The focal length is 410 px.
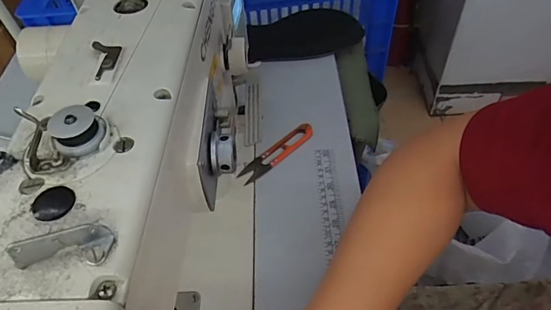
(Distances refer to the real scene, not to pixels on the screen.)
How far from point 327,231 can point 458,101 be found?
52.41 inches

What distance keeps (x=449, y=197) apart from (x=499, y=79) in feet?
4.443

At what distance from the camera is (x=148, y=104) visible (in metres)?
0.260

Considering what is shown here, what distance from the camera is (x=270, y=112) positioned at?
1.874 feet

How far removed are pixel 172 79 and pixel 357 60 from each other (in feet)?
1.522

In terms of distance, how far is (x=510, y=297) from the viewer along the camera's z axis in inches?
19.72

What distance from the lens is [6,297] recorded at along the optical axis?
0.182 meters

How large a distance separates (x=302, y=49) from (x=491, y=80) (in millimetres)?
1099

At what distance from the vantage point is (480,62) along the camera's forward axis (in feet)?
4.494

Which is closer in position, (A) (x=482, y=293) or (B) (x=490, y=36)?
(A) (x=482, y=293)

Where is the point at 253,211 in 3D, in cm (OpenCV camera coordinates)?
(-2.5, 6.5, 47.0)

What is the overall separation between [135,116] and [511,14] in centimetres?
125.3

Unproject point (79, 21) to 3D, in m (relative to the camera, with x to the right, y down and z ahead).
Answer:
(-0.157, -0.107, 0.329)

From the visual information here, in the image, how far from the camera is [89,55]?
0.955ft

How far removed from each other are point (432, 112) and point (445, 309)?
3.949 ft

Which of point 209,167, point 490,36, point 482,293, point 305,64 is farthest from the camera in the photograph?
point 490,36

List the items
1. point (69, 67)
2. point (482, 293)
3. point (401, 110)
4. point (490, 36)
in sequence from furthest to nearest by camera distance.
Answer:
point (401, 110) > point (490, 36) > point (482, 293) > point (69, 67)

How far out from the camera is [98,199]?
21.5 cm

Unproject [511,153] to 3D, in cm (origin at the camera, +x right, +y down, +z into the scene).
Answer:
(18.5, -0.1, 32.2)

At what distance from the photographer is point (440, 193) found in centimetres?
32.9

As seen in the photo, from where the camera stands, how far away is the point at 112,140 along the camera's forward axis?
0.792ft

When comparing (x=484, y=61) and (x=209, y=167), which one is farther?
(x=484, y=61)
